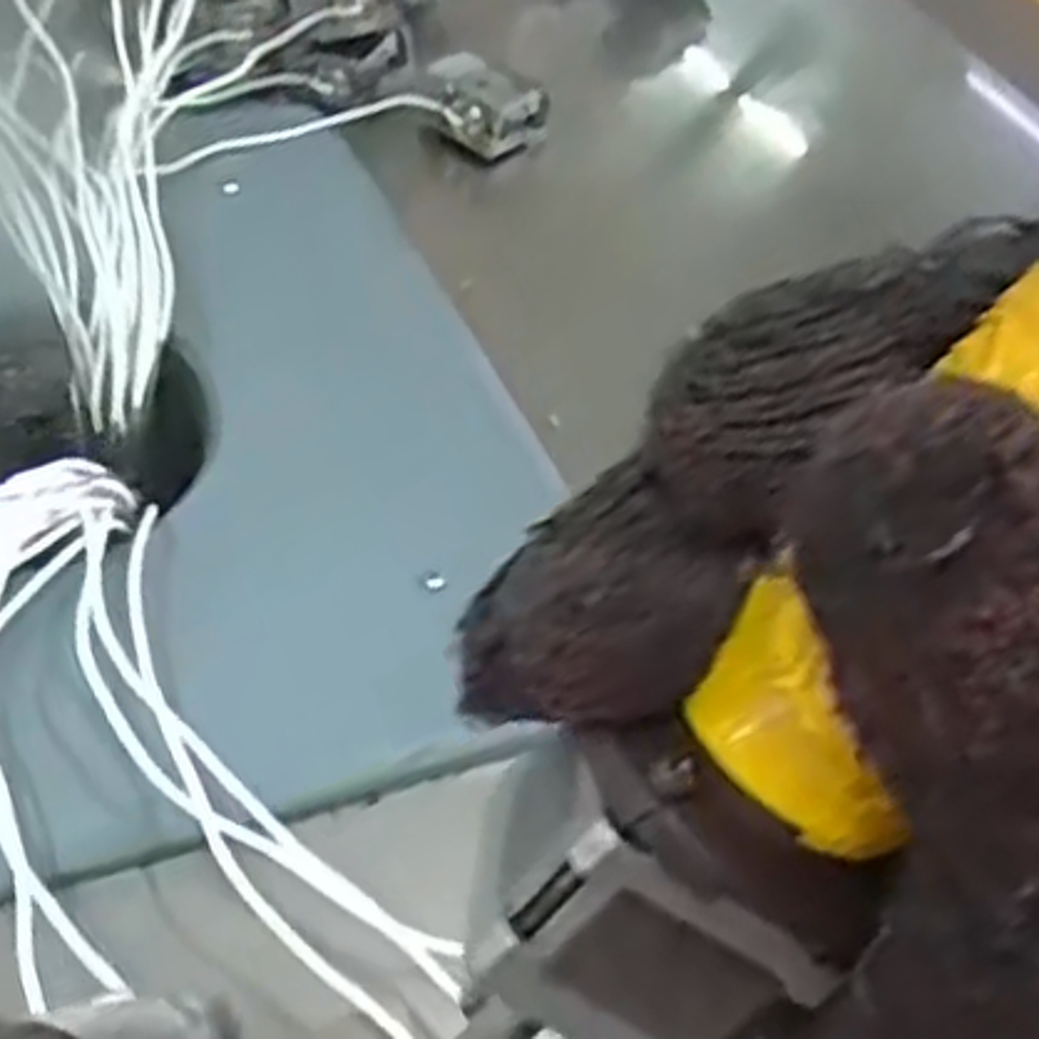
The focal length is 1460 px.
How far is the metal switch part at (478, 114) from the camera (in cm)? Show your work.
Opposite edges: (422, 75), (541, 134)
Physical span ≈ 5.7 cm
Span in the image = √((541 − 422)² + (134 − 75)²) = 133 px
Depth = focal length × physical span ÷ span in the image = 1460 × 5.7 ÷ 133 = 62.6 cm
